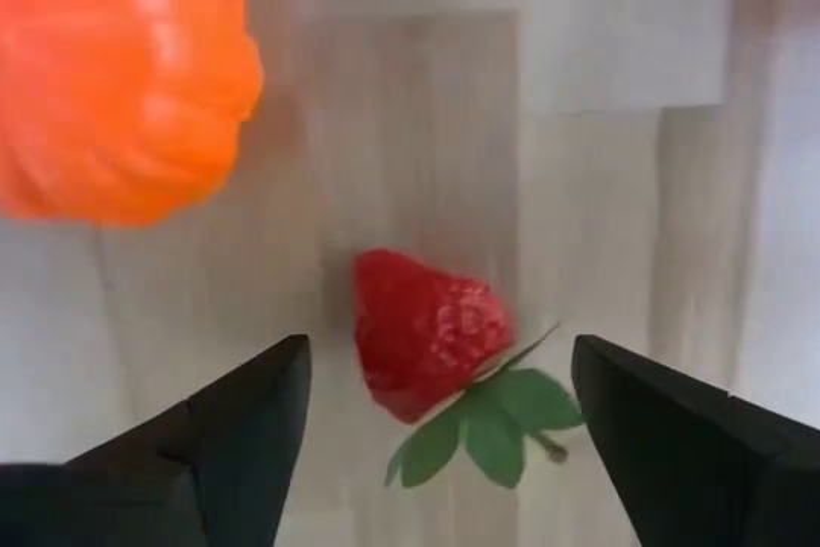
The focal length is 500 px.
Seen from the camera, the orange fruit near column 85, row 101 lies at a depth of 6.2 cm.
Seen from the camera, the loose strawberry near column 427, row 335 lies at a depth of 8.6 cm.
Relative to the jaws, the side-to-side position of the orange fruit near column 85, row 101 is 5.2 cm to the left.
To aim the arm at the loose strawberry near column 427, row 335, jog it 0.8 cm to the left and 1.5 cm up.
